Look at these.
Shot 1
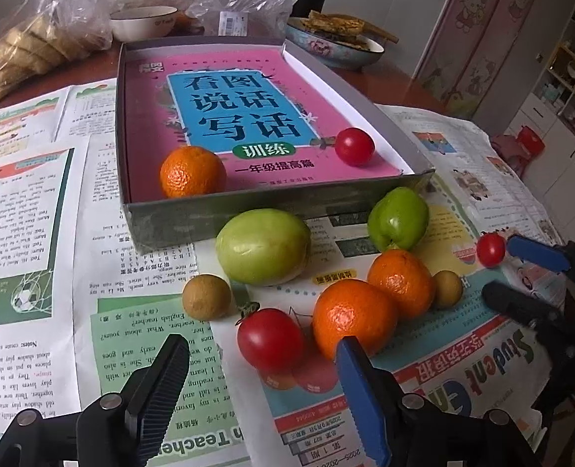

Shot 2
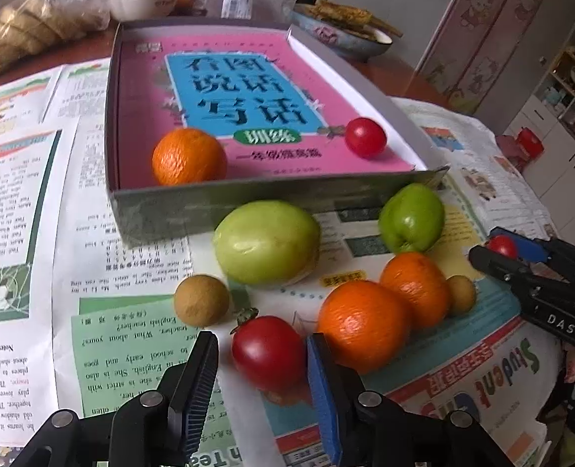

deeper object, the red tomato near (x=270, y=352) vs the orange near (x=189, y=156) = the orange
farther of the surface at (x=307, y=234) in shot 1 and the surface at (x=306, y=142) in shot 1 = the surface at (x=306, y=142) in shot 1
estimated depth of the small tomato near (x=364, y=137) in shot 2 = 21 centimetres
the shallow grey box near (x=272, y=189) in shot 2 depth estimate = 15 centimetres
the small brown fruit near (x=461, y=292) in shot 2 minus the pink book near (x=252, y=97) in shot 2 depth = -8 centimetres
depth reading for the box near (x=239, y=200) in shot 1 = 16 centimetres
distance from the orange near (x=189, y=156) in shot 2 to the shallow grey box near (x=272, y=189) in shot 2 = 4 centimetres
